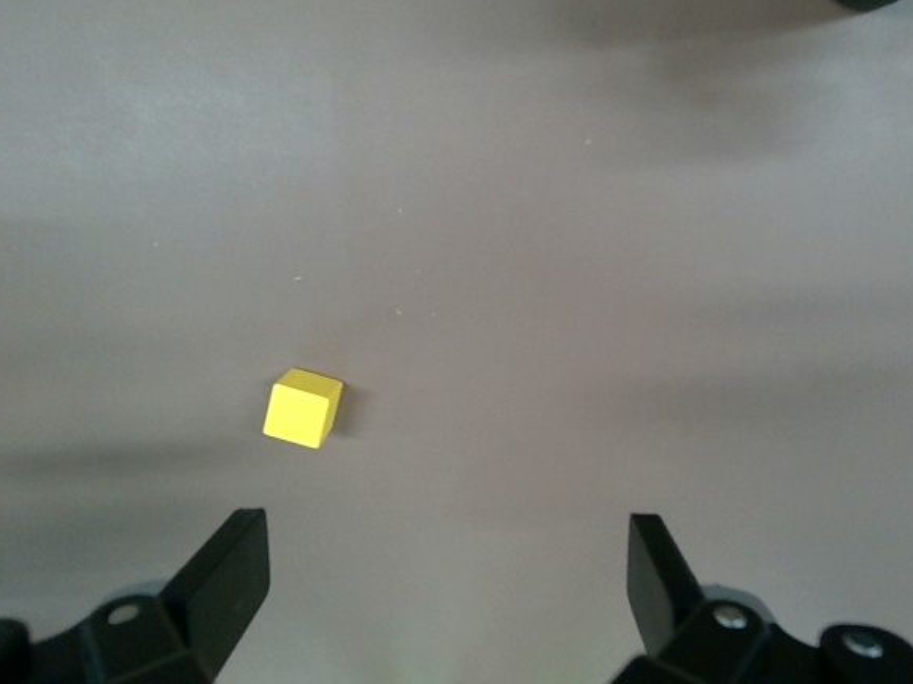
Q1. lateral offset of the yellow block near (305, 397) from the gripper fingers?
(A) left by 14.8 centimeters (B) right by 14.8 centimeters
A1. (A) left by 14.8 centimeters

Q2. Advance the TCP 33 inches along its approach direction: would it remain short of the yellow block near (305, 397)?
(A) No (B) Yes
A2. (A) No

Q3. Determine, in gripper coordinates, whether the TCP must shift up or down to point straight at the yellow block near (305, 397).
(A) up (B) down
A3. (B) down

